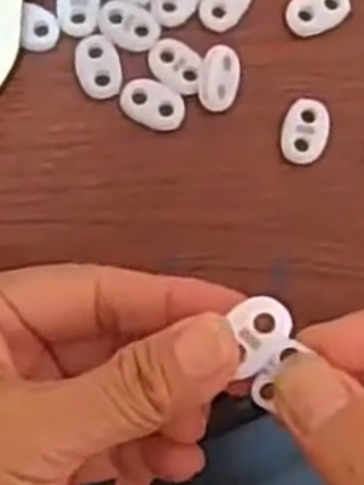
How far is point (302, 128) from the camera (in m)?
0.34
